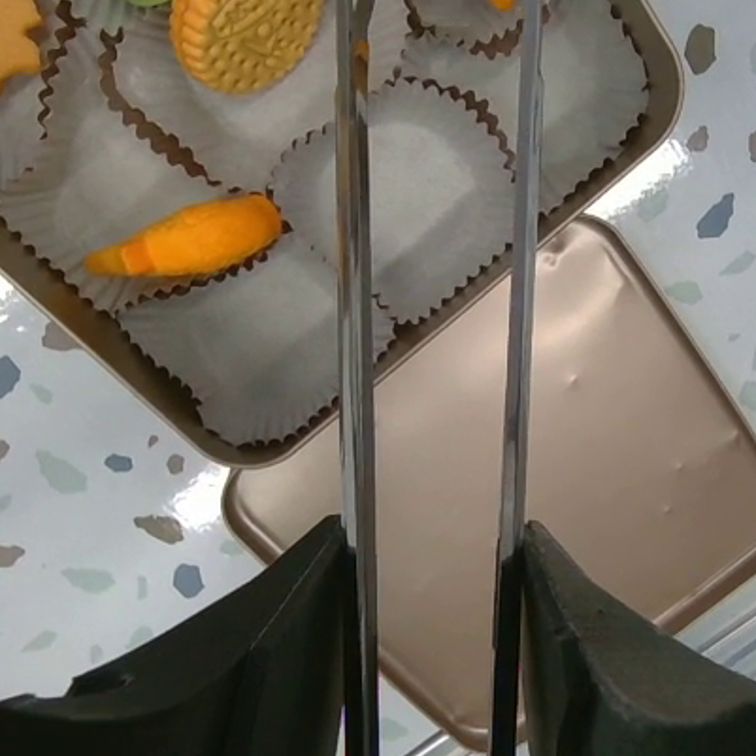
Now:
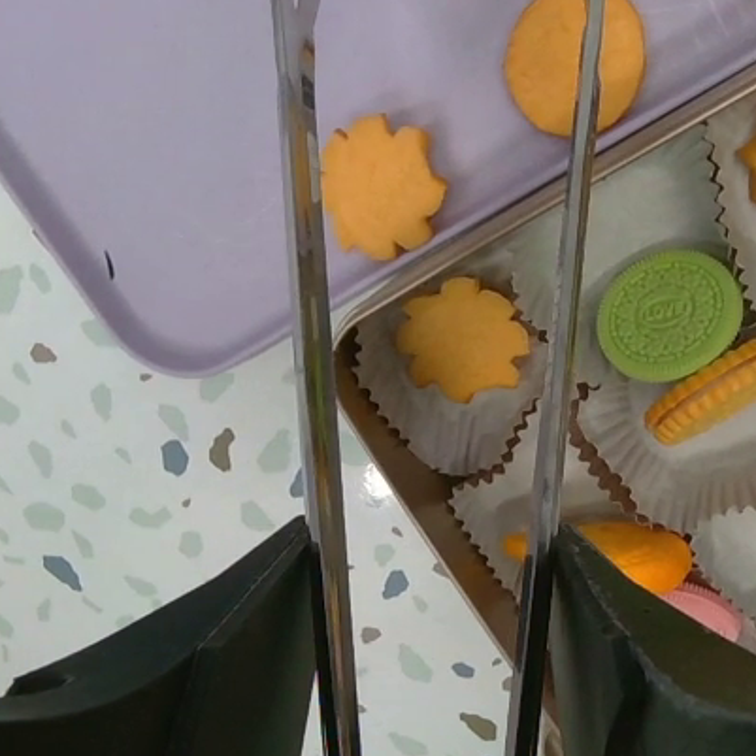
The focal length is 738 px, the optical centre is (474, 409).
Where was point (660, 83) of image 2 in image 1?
out of view
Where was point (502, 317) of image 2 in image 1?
out of view
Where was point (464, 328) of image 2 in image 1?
out of view
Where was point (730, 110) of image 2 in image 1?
out of view
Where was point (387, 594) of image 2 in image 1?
out of view
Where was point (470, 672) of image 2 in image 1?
[127, 463]
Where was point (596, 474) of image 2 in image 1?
[146, 136]
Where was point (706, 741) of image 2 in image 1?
on the gripper
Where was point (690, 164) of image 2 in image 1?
out of view
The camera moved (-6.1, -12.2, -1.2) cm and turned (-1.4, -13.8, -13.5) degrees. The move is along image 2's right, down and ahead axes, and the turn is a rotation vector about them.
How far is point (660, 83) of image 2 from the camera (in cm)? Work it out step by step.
Match in image 1: out of view, so can't triangulate
Depth ≈ 21.9 cm
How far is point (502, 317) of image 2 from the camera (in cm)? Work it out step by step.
Match in image 1: out of view, so can't triangulate
Depth ≈ 24.0 cm
